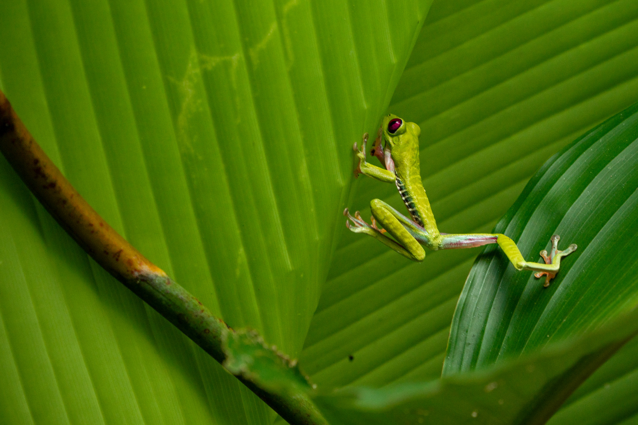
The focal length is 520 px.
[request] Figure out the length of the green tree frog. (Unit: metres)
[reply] 0.088 meters.
